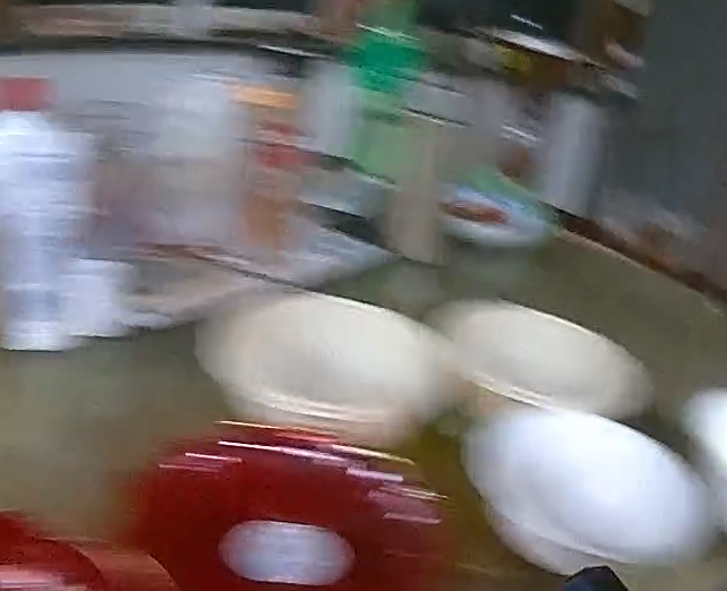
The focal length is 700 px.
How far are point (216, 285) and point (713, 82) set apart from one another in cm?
158.0

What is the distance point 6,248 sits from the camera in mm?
457

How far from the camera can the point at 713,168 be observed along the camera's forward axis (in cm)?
162.6

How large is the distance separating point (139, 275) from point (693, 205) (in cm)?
157.6

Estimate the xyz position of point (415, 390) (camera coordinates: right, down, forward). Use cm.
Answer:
(3.5, 6.2, 46.3)

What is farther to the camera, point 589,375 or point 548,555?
point 589,375

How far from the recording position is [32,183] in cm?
43.3

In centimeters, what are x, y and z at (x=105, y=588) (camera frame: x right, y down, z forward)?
(-10.2, 11.7, 24.8)

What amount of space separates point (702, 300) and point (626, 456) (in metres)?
0.565

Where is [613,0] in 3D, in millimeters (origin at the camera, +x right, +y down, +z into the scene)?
(784, -910, 1919)

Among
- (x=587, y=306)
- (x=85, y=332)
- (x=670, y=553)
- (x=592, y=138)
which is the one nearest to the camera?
(x=670, y=553)

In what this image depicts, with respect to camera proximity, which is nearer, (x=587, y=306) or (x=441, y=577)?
(x=441, y=577)

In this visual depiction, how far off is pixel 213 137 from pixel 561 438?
410mm

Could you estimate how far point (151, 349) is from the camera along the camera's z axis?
53.9cm

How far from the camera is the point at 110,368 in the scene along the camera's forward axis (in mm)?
504

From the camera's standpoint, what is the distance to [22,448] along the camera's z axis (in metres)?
0.407

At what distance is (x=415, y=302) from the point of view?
67.9cm

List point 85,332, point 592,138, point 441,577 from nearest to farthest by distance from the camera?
point 441,577, point 85,332, point 592,138

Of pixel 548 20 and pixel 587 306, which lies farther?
pixel 548 20

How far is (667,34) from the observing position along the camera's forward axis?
1.782 meters

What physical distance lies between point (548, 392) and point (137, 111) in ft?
1.382

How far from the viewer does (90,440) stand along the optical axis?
428 millimetres

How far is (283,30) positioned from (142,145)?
4.445ft
